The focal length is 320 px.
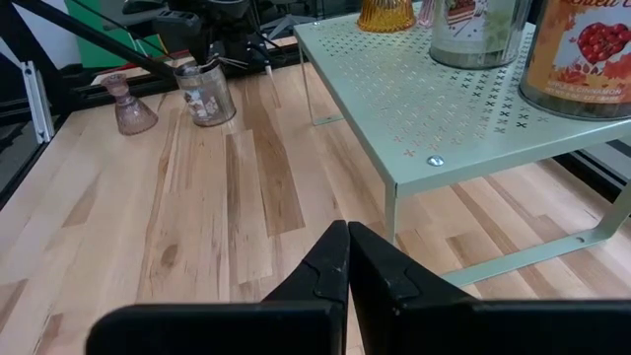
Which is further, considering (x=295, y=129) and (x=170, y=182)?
(x=295, y=129)

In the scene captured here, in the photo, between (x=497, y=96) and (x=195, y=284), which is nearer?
(x=497, y=96)

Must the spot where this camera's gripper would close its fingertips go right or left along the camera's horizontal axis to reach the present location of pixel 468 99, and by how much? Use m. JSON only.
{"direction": "right", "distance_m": 0.100}

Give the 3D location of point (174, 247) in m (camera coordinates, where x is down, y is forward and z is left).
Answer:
(0.078, 0.359, 0.167)

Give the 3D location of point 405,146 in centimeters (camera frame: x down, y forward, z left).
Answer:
(-2.0, 20.3, -5.4)

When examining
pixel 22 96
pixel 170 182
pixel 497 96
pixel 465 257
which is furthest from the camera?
pixel 22 96

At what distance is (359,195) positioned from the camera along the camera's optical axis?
1.266ft

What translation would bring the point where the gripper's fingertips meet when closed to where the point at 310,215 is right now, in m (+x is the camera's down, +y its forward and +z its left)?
(0.025, 0.263, 0.024)

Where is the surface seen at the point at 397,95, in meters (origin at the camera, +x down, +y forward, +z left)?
(-0.066, 0.254, -0.061)

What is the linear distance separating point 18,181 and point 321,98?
0.498 metres

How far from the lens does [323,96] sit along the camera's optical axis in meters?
0.575

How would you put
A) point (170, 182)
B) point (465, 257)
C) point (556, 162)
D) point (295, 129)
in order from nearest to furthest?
point (465, 257) < point (556, 162) < point (170, 182) < point (295, 129)

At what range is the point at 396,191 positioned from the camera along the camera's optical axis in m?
0.183

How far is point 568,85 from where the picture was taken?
0.197 metres

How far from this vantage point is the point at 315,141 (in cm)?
47.7

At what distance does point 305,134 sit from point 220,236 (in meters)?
0.208

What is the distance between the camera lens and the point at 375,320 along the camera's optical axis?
0.073 meters

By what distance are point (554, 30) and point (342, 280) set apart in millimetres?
217

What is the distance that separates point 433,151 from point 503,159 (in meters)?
0.040

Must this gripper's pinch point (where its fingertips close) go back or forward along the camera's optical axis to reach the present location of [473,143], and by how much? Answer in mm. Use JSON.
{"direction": "forward", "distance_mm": 89}

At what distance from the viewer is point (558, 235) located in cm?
31.5

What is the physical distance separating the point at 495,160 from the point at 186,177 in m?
0.393

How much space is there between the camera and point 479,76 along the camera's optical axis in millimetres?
262

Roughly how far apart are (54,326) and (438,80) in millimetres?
420

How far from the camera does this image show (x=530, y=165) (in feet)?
1.283

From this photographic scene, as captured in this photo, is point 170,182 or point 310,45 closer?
point 310,45

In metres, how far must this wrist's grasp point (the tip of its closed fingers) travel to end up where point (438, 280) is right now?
0.046
